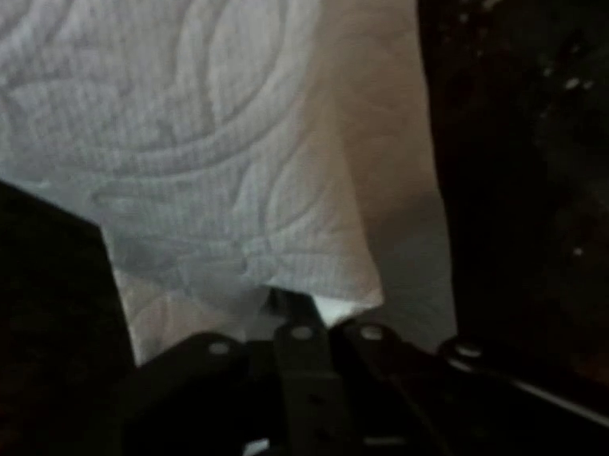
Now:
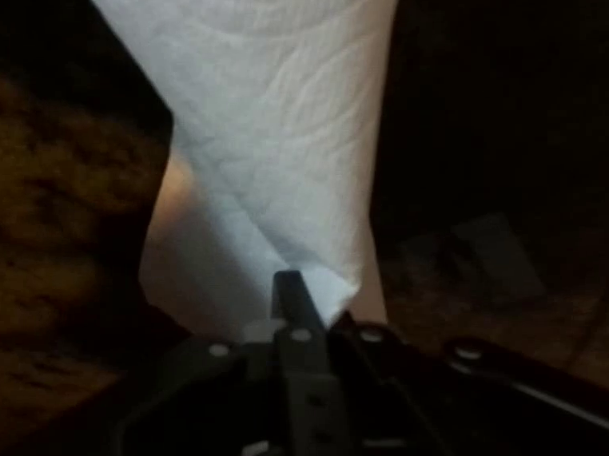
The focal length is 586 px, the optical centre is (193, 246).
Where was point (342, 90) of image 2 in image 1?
hidden
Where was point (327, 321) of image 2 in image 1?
on the gripper
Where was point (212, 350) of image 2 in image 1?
on the gripper
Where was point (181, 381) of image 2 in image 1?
on the gripper
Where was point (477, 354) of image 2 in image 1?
on the gripper
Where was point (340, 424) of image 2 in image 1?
on the gripper
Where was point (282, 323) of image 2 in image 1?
on the gripper
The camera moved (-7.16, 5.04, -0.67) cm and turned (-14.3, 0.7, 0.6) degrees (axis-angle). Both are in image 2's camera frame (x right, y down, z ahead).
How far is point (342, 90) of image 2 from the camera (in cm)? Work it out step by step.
Same point in image 1: hidden, so can't triangulate
Estimated depth: about 15.0 cm
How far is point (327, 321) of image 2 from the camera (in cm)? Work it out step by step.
Same point in image 1: it moves with the camera, so can't triangulate
Estimated depth: about 14.1 cm
